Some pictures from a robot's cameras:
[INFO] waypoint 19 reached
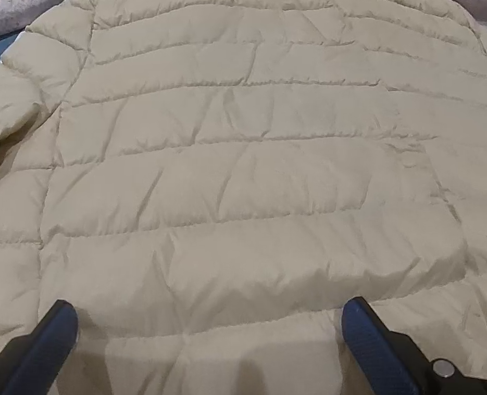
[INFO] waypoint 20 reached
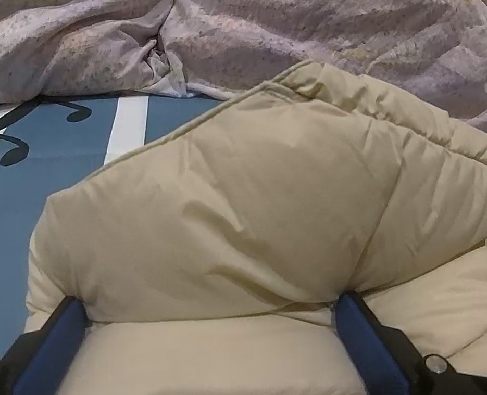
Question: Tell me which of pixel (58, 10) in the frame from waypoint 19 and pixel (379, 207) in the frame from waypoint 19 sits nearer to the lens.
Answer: Pixel (379, 207) in the frame from waypoint 19

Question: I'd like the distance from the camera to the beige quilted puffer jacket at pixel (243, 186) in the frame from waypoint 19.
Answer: 14.0 centimeters

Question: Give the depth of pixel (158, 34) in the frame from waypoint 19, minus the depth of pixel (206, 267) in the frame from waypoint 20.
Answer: 11.9 centimeters

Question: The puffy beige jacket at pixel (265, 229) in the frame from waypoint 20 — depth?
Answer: 8.6 centimeters

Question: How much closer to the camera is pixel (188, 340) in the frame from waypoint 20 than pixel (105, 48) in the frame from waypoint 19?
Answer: 11.7 centimeters

